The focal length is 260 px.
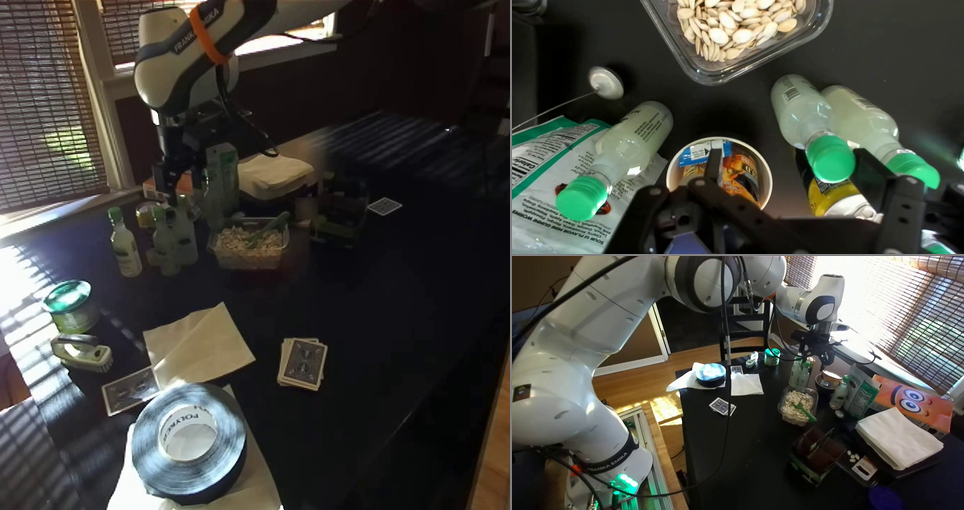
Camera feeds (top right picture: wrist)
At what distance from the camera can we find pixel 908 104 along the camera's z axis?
12.30 inches

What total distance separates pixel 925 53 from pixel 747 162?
23.3 cm

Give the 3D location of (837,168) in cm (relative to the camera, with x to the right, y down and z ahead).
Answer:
(5.8, 2.4, 15.4)

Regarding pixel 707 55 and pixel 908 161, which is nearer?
pixel 908 161

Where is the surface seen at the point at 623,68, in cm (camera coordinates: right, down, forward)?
(-13.7, -7.1, 30.5)

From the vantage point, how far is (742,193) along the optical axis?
0.238 metres

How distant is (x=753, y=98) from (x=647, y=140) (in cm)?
13.3

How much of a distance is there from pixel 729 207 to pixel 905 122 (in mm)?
312

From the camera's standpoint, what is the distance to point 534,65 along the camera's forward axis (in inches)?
10.20

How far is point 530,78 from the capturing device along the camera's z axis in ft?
0.868

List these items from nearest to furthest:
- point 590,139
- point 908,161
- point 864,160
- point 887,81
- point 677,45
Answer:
point 864,160 < point 908,161 < point 677,45 < point 590,139 < point 887,81

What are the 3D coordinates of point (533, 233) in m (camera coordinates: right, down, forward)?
(-0.139, 0.071, 0.175)

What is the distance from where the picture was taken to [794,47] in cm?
23.1

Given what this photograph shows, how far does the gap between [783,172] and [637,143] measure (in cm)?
20.1

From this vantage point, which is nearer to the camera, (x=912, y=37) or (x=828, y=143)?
(x=828, y=143)

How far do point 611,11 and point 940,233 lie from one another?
0.331 metres

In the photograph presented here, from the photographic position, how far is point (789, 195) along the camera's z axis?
0.371m

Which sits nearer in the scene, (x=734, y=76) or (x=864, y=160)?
(x=864, y=160)

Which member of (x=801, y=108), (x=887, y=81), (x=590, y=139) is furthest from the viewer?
(x=887, y=81)

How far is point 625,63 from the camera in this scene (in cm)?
30.3

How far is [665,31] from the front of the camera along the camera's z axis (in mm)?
220

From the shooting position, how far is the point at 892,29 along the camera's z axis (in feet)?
0.917

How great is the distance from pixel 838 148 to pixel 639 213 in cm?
11.3
